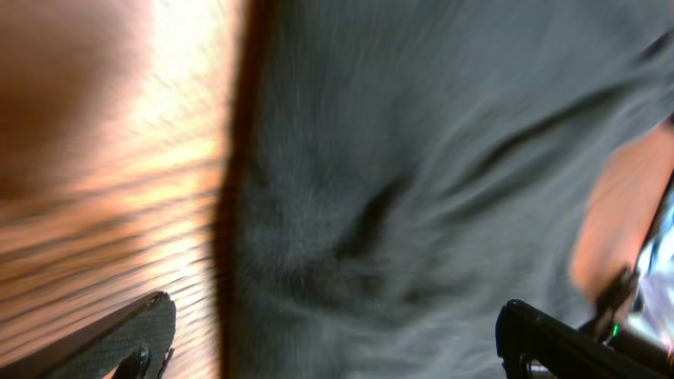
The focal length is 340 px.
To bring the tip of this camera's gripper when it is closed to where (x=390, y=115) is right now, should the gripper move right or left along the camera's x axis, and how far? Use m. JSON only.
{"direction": "right", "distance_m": 0.023}

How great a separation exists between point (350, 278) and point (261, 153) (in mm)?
79

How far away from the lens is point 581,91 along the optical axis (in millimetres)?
248

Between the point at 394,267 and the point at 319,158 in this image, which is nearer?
the point at 319,158

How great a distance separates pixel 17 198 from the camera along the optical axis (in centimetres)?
8.7

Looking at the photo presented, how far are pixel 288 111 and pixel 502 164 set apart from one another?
15.4 cm

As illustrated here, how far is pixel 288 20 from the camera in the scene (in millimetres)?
111

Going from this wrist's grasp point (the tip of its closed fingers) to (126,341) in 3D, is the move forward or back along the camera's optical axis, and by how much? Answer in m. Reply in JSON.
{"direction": "back", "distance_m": 0.020}

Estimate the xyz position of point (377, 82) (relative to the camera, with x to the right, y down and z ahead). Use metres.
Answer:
(0.016, -0.044, 0.138)

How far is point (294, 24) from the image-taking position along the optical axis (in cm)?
11.2

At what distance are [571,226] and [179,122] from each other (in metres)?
0.357

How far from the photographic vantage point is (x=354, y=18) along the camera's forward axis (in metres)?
0.122

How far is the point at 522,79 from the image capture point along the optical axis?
0.667 feet

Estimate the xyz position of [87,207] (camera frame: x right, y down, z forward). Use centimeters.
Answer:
(-7.2, 0.5, 9.7)

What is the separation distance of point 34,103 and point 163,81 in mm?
30

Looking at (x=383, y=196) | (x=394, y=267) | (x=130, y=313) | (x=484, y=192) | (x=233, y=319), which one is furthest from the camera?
(x=484, y=192)

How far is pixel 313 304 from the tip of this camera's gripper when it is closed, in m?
0.066

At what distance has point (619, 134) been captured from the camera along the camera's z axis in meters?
0.318

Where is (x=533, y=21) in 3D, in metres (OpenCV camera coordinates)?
(0.108, -0.093, 0.187)

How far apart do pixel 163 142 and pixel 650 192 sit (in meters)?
0.606

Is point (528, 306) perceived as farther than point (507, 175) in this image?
No

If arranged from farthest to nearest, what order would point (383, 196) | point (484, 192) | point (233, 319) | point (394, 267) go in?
point (484, 192) > point (394, 267) > point (383, 196) > point (233, 319)

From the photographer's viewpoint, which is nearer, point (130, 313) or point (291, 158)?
point (130, 313)

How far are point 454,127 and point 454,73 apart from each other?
0.027 m

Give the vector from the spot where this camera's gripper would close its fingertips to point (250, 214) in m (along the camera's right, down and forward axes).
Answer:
(-0.032, -0.025, 0.031)

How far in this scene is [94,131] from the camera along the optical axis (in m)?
0.092

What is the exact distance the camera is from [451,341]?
24.1 centimetres
